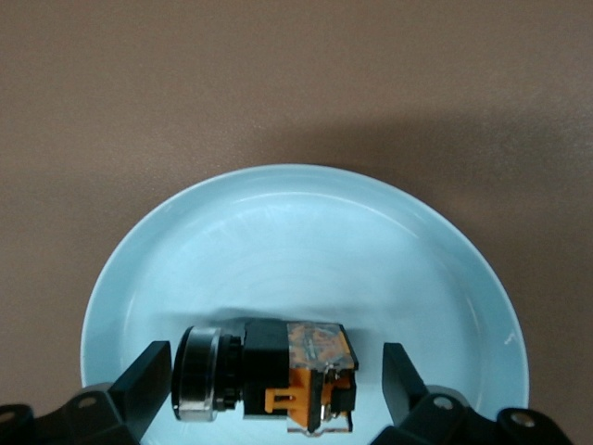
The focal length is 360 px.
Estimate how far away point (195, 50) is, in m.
0.148
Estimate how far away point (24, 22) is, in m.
0.153
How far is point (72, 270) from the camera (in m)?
0.170
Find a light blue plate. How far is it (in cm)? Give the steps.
Position in the image: (287, 241)
Opposite edges: (89, 305), (510, 305)
Span in the image = 510 − 89 = 421 px
Real span ≈ 16.9 cm
Distance from the camera = focal length × real span / span in the image = 360 × 16.9 / 421 = 14.5 cm
